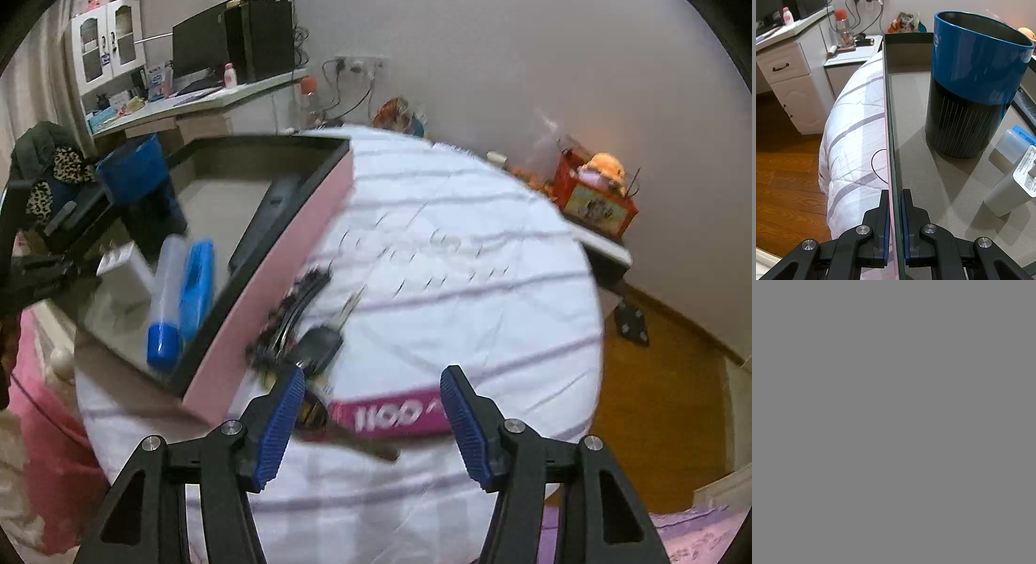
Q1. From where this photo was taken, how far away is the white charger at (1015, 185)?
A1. 3.5 inches

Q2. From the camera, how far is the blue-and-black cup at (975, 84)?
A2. 3.5 inches

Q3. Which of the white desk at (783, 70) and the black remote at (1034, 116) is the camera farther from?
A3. the white desk

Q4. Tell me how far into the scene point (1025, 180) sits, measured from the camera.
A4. 3.4 inches

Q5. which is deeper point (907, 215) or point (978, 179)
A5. point (978, 179)

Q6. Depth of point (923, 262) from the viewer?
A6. 2.4 inches

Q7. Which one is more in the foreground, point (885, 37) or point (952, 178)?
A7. point (952, 178)

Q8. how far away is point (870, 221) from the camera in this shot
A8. 3.2 inches

